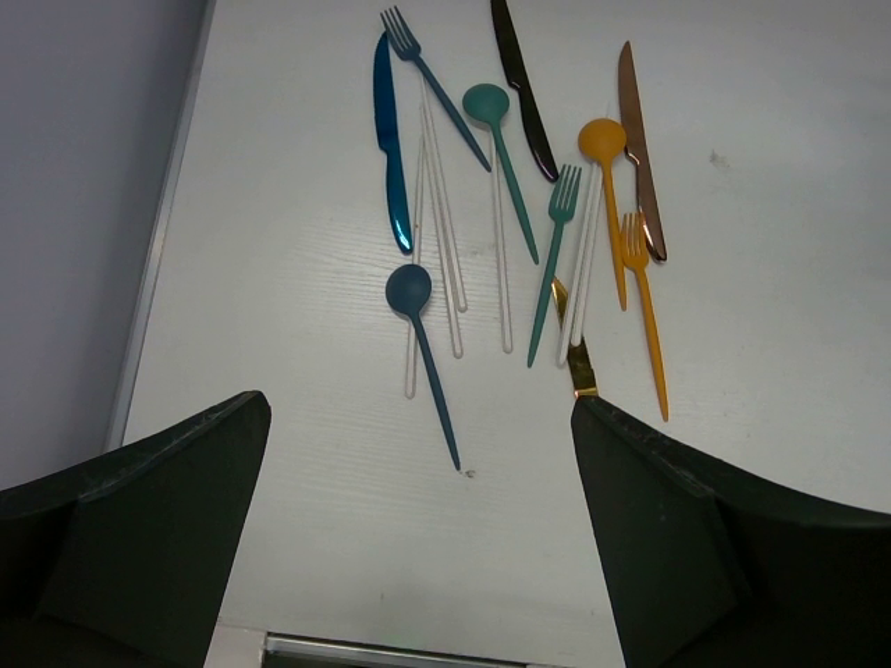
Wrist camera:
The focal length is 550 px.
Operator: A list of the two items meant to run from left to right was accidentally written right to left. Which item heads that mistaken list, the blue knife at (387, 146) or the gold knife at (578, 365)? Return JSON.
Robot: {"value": "the gold knife"}
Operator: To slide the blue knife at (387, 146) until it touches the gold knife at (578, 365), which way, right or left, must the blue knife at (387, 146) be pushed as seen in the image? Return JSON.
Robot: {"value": "right"}
